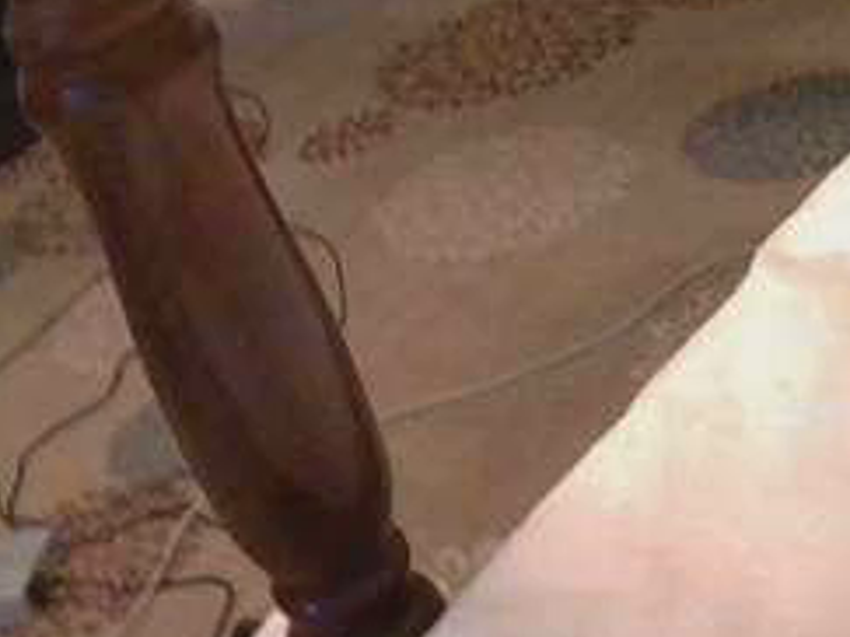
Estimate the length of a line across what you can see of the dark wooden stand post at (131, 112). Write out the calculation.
Actual span ≈ 7.4 cm
Opposite edges: (60, 146), (216, 74)
Span in pixels = √((216 - 60)² + (146 - 74)²) = 172 px
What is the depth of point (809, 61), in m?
2.363
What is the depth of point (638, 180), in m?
2.196
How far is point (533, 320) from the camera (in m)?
1.939
